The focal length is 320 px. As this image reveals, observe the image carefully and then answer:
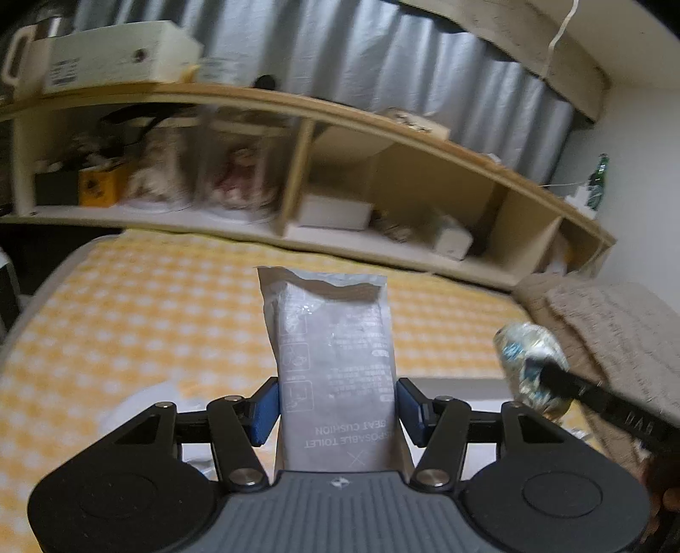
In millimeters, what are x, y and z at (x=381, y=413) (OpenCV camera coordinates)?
(18, 43, 127)

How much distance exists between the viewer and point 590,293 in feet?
1.929

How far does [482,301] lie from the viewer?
2.362ft

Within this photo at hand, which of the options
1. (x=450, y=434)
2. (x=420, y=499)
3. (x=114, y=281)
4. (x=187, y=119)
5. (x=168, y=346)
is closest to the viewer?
(x=420, y=499)

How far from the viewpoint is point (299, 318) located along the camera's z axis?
5.69 inches

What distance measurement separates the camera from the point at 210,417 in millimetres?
85

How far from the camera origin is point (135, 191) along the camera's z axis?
0.570 meters

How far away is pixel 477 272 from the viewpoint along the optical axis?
80.3cm

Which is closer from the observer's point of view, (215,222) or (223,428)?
(223,428)

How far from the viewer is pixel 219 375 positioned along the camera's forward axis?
0.371 meters

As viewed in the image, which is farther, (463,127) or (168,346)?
(463,127)

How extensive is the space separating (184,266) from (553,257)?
3.502 feet

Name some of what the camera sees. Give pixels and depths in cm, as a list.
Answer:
- yellow checked bed (149,323): 38.6 cm
- grey packet (334,362): 13.0 cm

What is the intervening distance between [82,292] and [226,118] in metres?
0.424

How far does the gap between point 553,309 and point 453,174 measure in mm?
481

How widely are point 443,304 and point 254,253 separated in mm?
405

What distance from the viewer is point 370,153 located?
683mm

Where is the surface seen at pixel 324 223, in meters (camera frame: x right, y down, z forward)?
(-0.033, -0.201, 0.720)
